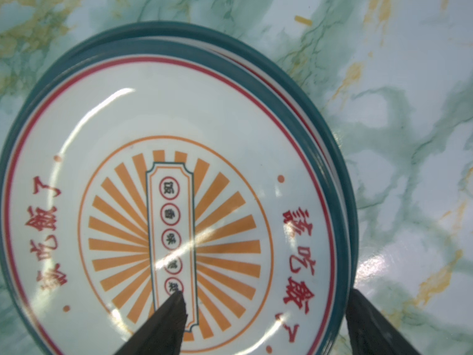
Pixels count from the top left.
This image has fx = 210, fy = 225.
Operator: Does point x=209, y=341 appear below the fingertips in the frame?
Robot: Yes.
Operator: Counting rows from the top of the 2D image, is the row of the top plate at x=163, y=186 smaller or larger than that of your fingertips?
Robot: Smaller.
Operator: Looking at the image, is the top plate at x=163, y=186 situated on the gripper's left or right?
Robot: Left.
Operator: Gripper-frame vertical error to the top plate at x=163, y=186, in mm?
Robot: 39 mm up.
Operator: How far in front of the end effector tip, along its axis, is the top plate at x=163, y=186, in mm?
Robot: About 31 mm.
